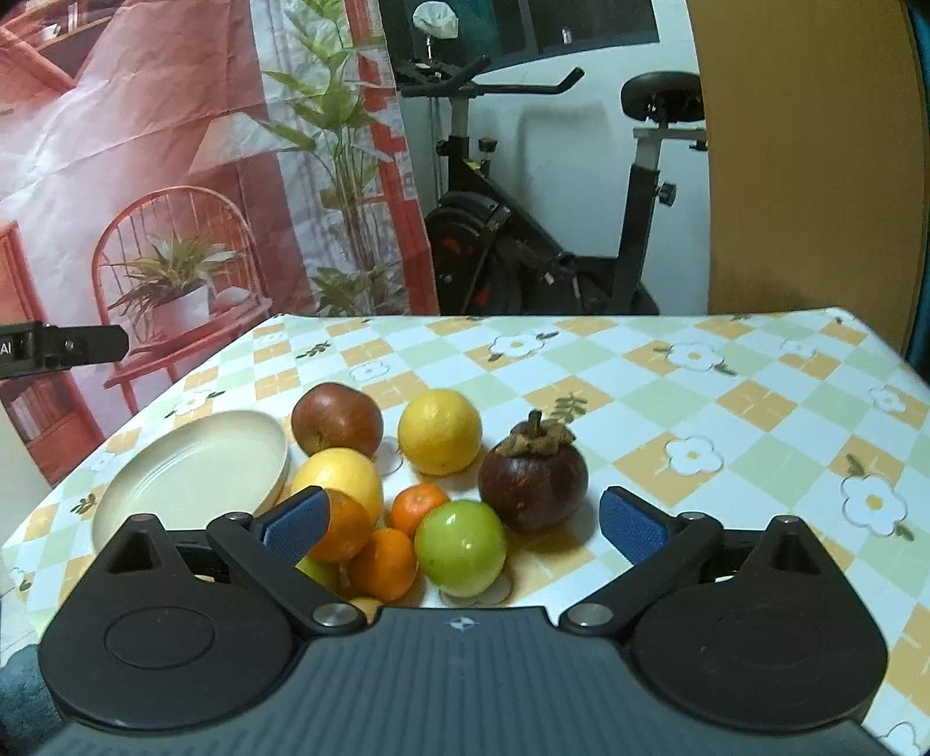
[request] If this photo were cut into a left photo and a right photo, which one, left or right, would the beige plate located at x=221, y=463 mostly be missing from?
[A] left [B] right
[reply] B
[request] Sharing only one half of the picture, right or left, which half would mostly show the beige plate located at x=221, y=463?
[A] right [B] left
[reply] B
